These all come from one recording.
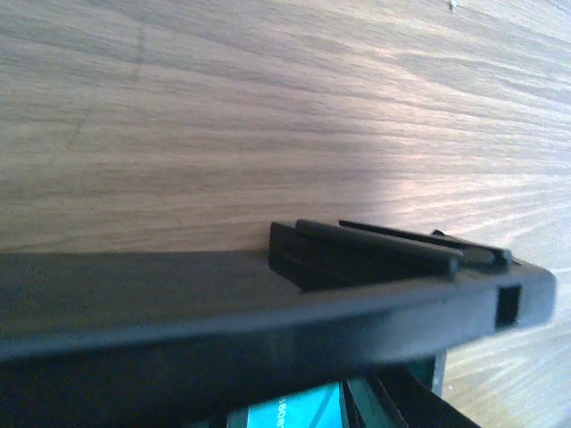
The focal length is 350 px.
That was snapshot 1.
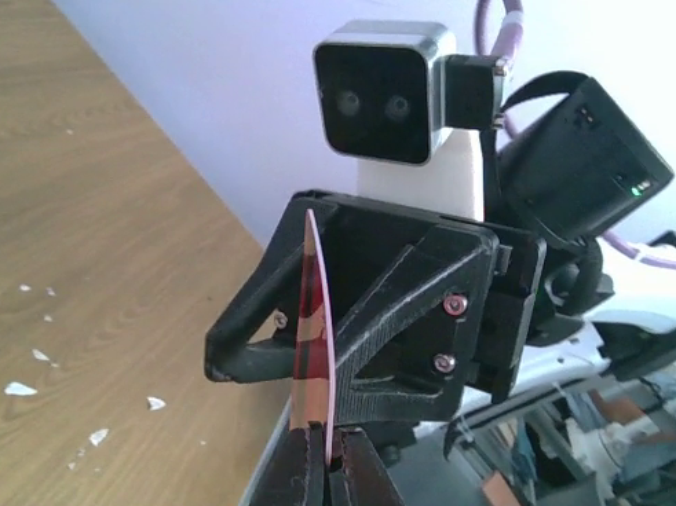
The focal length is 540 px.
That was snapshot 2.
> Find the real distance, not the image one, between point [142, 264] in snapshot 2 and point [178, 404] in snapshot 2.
approximately 6.2 inches
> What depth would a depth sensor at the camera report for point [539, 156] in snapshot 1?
approximately 7.9 inches
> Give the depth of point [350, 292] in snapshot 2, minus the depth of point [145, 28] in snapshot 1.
4.2 inches
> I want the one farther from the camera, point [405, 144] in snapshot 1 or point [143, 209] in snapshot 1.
point [405, 144] in snapshot 1
